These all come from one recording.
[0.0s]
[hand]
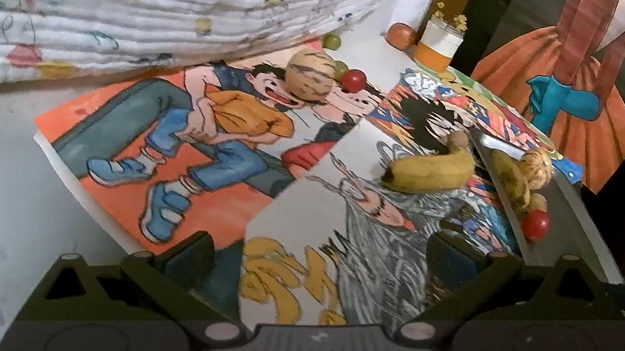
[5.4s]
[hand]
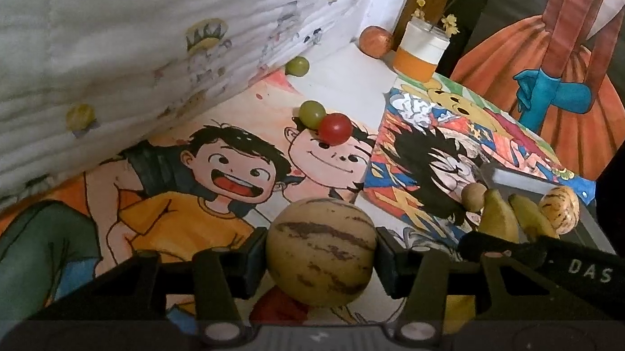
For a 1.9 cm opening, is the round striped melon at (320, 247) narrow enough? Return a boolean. false
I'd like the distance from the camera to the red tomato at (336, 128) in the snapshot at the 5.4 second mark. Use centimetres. 28.4
